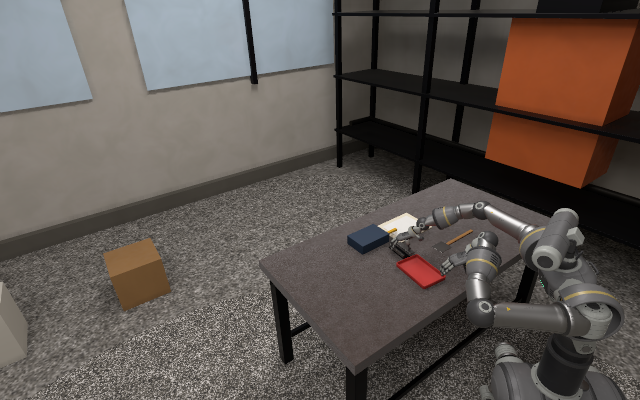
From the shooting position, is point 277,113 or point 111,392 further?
point 277,113

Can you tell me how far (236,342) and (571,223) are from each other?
216.4cm

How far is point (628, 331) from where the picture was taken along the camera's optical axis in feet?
8.298

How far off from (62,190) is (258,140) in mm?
2200

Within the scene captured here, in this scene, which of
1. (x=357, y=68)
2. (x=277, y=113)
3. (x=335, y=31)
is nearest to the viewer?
(x=335, y=31)

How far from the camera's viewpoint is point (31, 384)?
2338 millimetres

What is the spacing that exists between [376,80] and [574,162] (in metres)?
2.226

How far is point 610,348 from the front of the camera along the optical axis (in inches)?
95.09

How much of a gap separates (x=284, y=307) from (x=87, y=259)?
240.9cm

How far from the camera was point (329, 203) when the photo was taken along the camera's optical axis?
14.030ft

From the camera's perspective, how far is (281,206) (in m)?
4.255

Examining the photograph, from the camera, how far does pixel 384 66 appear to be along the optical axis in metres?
5.252

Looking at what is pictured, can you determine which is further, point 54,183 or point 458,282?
point 54,183

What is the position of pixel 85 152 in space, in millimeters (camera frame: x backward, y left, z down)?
(-3656, 2362, -478)

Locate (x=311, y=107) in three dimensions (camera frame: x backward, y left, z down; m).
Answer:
(-5.016, 0.117, -1.278)

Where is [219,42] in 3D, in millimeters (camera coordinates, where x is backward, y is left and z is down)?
(-3961, 1097, -1718)

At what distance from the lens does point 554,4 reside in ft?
8.110

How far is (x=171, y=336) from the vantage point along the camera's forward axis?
263.7 cm

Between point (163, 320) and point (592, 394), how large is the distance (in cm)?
266.0

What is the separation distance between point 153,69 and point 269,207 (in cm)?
187.7

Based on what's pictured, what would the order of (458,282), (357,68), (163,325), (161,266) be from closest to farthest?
(458,282)
(163,325)
(161,266)
(357,68)

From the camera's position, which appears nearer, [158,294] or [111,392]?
[111,392]

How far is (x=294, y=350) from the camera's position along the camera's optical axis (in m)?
2.492
